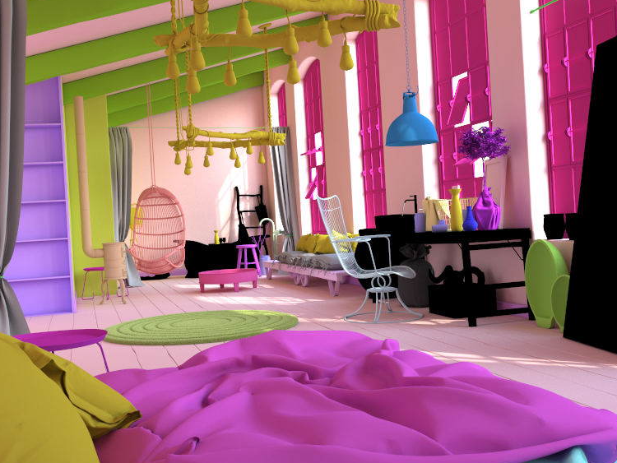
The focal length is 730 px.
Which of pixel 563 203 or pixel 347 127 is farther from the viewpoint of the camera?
pixel 347 127

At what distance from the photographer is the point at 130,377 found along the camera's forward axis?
3.01m

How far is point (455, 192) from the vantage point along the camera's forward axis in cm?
660

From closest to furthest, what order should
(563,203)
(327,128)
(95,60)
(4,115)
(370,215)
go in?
(4,115), (563,203), (95,60), (370,215), (327,128)

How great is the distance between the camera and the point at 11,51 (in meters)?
4.57

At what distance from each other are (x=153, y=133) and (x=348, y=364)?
41.0 ft

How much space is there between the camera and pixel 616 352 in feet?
15.9

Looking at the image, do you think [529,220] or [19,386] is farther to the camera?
[529,220]

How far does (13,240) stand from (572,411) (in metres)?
3.48

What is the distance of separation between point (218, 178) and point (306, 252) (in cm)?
422

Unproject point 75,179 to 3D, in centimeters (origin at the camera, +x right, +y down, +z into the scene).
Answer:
(-356, -79, 1102)

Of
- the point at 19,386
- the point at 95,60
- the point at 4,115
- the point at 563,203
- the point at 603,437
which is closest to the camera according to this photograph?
the point at 19,386

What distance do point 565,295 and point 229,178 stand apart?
32.9 ft

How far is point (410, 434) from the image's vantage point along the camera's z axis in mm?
2112

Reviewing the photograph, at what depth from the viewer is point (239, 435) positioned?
2.03m

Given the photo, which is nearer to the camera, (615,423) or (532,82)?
(615,423)

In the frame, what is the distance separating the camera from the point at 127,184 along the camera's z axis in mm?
12634

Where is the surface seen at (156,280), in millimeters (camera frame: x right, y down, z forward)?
(-2830, 920, 13529)

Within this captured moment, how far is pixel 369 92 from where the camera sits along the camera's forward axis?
10.4m

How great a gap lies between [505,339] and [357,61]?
6108 millimetres

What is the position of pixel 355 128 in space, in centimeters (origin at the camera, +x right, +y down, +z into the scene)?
(69, -151, 1071)

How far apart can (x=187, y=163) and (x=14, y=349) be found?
27.1ft

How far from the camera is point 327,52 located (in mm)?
11293
